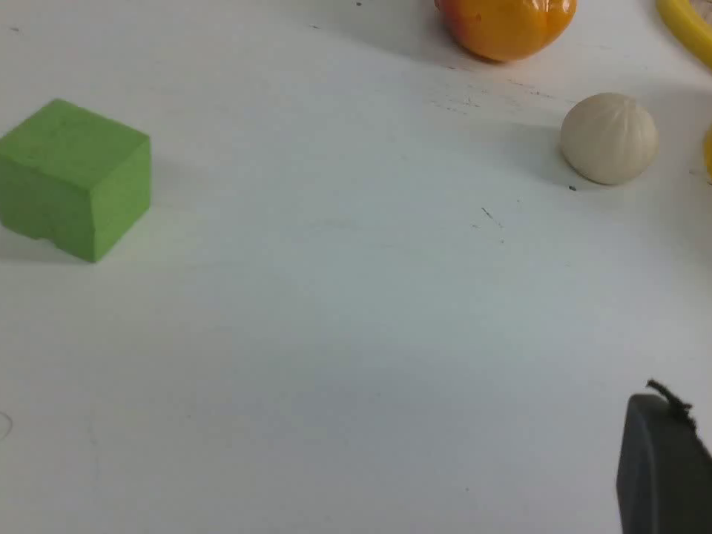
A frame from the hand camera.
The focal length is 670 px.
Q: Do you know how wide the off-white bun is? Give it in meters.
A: 0.047 m
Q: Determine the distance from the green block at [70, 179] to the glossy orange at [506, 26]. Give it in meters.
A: 0.252 m
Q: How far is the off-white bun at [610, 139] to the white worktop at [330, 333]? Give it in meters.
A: 0.184 m
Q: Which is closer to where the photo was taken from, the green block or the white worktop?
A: the green block
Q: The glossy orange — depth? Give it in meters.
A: 0.376 m
